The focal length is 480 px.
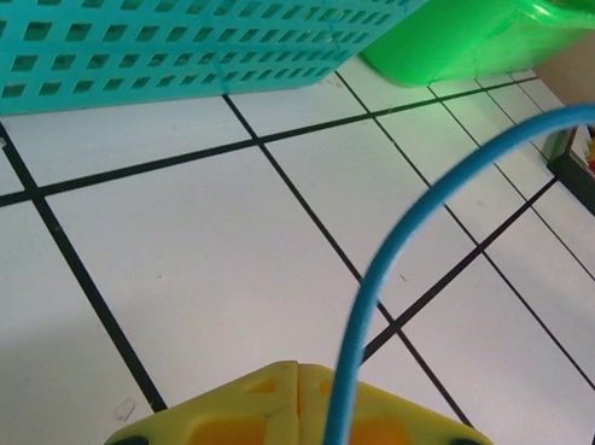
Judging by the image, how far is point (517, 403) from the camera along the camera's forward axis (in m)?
0.212

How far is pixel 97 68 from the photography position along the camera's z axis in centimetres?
14.5

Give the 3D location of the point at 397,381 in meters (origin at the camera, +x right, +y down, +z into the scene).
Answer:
(0.038, 0.060, 0.181)

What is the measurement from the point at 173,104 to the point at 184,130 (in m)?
0.015

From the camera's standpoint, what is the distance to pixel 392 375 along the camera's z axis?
0.594 ft

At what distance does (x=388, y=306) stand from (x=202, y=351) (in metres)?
0.087

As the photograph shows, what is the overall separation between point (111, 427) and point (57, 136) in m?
0.096

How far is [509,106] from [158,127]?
1.208 feet

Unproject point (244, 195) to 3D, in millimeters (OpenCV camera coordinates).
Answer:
(-21, -11, 192)

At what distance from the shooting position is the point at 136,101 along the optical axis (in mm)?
180

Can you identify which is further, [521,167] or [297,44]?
[521,167]

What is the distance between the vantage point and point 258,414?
0.072 metres

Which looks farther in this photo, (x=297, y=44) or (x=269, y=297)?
(x=297, y=44)

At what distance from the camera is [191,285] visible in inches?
6.12

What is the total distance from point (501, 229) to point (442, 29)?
12.7 cm

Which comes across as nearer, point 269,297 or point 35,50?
point 35,50

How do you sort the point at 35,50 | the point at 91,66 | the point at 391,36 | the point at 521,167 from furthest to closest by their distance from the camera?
the point at 521,167, the point at 391,36, the point at 91,66, the point at 35,50

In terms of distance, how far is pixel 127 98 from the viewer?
0.173 m

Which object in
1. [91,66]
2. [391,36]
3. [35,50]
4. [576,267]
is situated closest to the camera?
[35,50]

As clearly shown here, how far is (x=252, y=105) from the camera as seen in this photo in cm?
22.9

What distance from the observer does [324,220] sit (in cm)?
21.0

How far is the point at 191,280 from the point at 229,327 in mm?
20

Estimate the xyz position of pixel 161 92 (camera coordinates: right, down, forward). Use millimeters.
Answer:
(-53, -50, 181)
